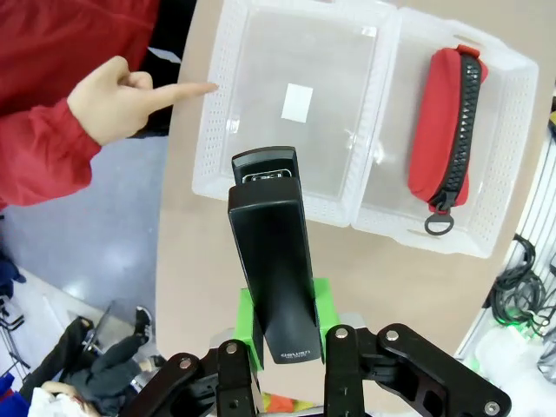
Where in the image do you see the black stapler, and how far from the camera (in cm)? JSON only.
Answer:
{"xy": [274, 261], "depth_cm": 11.8}

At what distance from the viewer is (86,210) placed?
1564 mm

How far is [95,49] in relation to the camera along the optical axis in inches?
13.78

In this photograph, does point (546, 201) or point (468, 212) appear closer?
point (468, 212)

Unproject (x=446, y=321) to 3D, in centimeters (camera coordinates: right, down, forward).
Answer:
(30.3, 19.5, 49.2)

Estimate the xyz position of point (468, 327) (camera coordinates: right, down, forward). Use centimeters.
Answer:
(35.4, 21.3, 48.9)

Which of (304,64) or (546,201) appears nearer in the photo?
(304,64)

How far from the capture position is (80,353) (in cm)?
170.2

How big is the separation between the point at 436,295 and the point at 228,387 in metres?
0.49

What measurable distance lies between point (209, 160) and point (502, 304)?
68.9 centimetres

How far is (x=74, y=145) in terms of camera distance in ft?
0.80

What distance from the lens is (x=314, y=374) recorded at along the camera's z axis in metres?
0.57

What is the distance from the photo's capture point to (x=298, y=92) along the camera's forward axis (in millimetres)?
421

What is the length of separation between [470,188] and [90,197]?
5.692ft

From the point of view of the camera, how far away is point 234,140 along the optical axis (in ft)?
1.49

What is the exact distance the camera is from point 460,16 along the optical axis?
0.35m

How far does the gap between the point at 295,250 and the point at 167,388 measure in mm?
67
